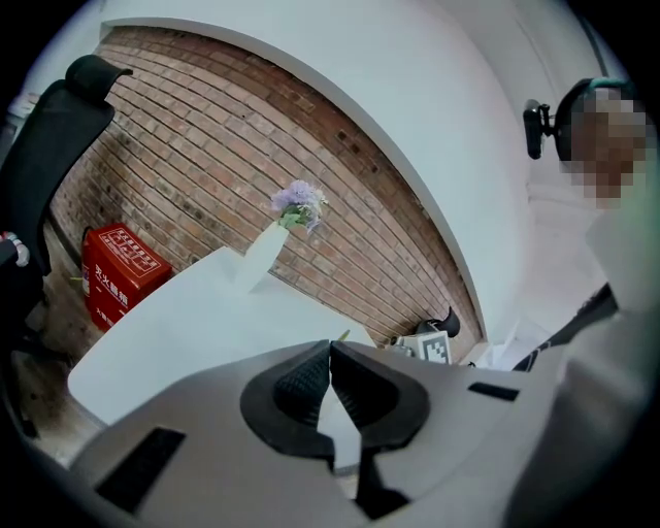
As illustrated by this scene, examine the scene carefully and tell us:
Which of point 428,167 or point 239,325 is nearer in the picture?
point 239,325

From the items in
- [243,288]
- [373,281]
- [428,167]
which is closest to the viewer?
[243,288]

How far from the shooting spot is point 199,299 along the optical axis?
0.899 ft

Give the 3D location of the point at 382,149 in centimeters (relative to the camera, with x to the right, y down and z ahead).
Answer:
(20.7, -46.6, 52.9)

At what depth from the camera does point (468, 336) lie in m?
1.557

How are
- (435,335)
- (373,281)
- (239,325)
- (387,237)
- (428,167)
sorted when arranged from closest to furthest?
(435,335), (239,325), (428,167), (387,237), (373,281)

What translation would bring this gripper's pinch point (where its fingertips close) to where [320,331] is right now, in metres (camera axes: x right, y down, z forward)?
(-0.046, 0.188, 0.421)

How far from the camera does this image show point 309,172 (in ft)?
1.798

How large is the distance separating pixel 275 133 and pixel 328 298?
29.36 inches

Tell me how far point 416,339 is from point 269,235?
373 mm

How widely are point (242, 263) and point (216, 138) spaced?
513mm

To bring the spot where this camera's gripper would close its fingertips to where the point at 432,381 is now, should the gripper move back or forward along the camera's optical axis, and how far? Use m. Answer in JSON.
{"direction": "back", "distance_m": 0.060}

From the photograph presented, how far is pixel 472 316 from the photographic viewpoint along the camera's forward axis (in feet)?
4.486

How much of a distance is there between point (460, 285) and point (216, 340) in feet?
4.996

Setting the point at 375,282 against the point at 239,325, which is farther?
the point at 375,282

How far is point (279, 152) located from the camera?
49.4cm

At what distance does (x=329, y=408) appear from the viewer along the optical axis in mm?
266

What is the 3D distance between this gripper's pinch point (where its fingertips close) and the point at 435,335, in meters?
0.189

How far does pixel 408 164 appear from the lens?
0.503 metres

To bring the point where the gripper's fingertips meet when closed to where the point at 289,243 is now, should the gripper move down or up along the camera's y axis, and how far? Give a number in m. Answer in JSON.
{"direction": "up", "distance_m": 0.136}

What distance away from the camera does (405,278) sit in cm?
85.4

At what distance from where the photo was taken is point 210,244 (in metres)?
0.533

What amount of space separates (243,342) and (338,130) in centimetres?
77.1

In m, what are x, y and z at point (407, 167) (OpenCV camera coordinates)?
(0.305, -0.383, 0.523)

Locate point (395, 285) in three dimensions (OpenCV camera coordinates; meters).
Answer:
(0.369, 0.120, 0.848)

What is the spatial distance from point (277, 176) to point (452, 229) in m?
0.827

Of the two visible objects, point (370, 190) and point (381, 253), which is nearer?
point (370, 190)
